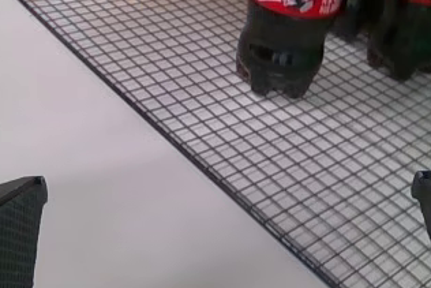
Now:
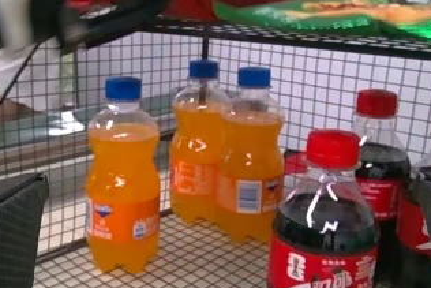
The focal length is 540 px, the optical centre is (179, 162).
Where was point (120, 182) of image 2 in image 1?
out of view
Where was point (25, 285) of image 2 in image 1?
on the gripper
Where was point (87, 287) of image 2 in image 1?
out of view
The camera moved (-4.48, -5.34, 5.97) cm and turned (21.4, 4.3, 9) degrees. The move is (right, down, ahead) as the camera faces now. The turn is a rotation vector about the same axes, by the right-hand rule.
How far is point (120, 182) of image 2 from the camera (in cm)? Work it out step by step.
Match in image 1: out of view, so can't triangulate
Depth by eye ~ 44.2 cm
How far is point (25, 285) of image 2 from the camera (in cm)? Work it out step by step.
Match in image 1: it moves with the camera, so can't triangulate
Depth by eye ~ 8.8 cm
